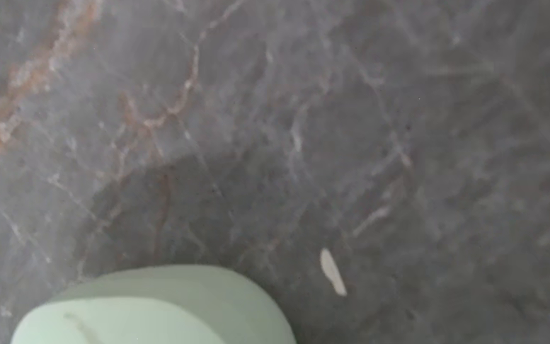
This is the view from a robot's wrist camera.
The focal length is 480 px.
<question>Find out if the spot at (316,66) is farther than 1.6 inches from the camera
Answer in JSON.</question>
<answer>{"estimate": true}</answer>
<question>What's the distance to the spot at (378,340) from the camera position, in inches? Answer in JSON.</question>
<answer>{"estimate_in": 3.8}</answer>
<question>If you measured straight from the spot at (378,340) to the spot at (316,66) with a ruler, what would you get, in inches? Answer in JSON.</question>
<answer>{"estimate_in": 2.1}</answer>
<question>Say whether the spot at (117,170) is located less than 1.8 inches from the camera that shot this. Answer in JSON.</question>
<answer>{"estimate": false}</answer>
<question>Could you tell me how far apart the spot at (328,263) and the spot at (358,90) really are, in inches? Answer in JSON.</question>
<answer>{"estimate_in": 1.3}</answer>
<question>Find the depth of the spot at (358,90). (in inches) Answer in JSON.</question>
<answer>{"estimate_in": 3.6}</answer>
<question>Measure the straight-line distance from the spot at (156,105) to the spot at (117,170). (in inches) Answer in JSON.</question>
<answer>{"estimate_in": 0.7}</answer>
<question>From the viewpoint of this shot, is the spot at (156,105) under 7.2 inches away? Answer in JSON.</question>
<answer>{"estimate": true}</answer>
